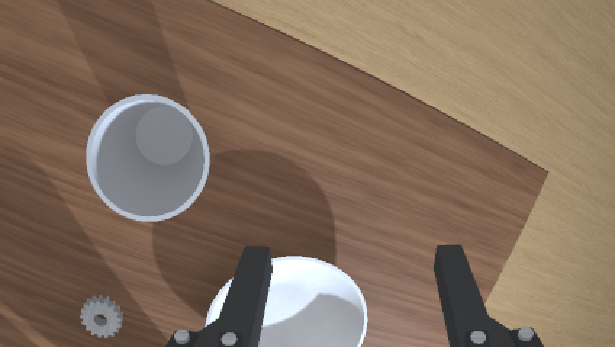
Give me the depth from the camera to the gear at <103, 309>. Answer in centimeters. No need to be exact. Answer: 33
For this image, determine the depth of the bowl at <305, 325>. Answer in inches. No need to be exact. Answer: 15
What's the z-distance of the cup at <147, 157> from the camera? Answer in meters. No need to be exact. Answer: 0.32
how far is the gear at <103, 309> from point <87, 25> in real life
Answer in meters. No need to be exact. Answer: 0.22
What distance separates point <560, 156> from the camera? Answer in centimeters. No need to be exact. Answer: 114
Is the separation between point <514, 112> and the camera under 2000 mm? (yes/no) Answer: Yes.
